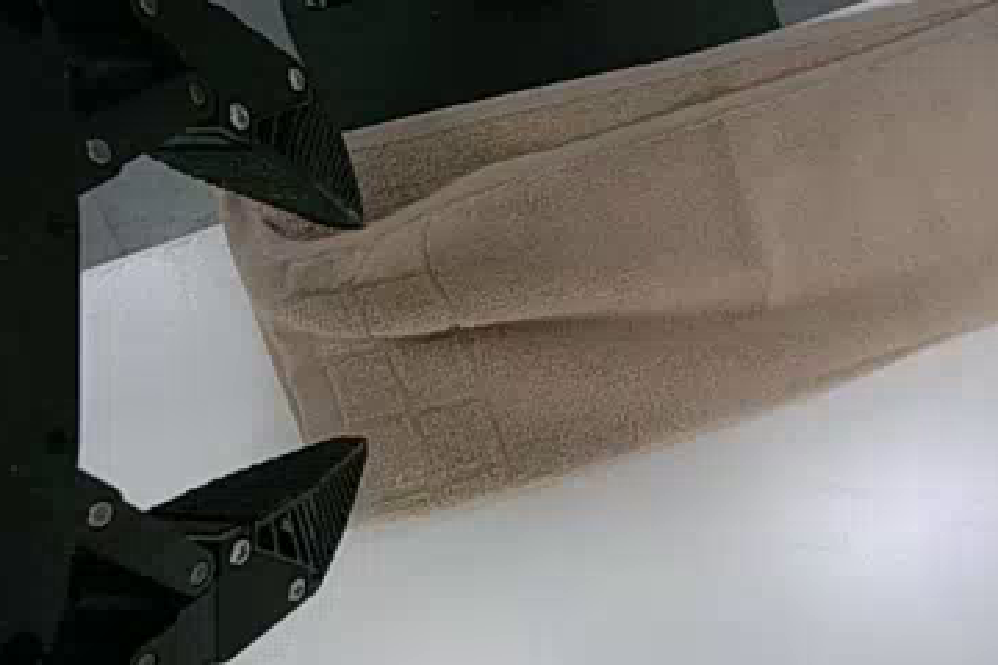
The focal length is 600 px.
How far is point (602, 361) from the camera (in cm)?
26.4
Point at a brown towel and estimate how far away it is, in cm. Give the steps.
Position in the image: (677, 236)
Endpoints: (679, 63), (770, 403)
Size in pixels = sqrt((770 - 679)^2 + (403 - 63)^2) = 352 px
Actual size ≈ 16.5 cm
Distance = focal length * actual size / size in pixels = 600 * 16.5 / 352 = 28.1 cm
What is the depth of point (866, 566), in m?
0.320
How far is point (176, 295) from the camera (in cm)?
22.8
